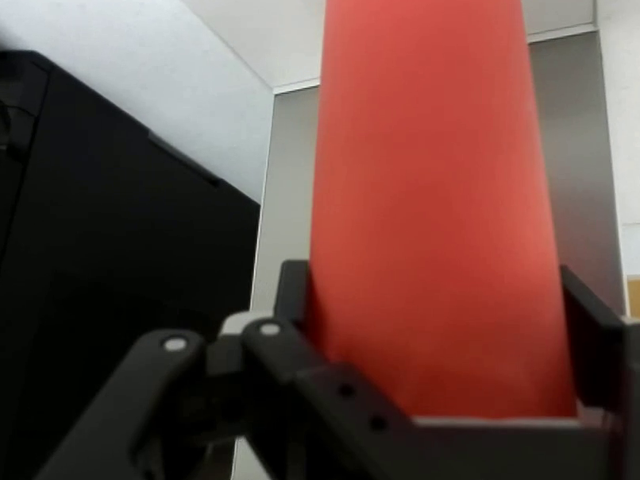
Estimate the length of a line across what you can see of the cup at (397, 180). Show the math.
Physical size ≈ 5.9 cm
Endpoints: (313, 185), (545, 172)
Size in the image = √((545 − 313)² + (185 − 172)²) = 232 px
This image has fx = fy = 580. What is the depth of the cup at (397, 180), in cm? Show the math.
Distance from the camera = focal length × physical size / size in the image = 580 × 5.9 / 232 = 14.8 cm
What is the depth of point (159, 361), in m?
0.107
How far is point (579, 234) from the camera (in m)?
0.252
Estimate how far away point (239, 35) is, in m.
0.297
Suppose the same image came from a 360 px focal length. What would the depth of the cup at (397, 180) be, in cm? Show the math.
Distance from the camera = focal length × physical size / size in the image = 360 × 5.9 / 232 = 9.2 cm
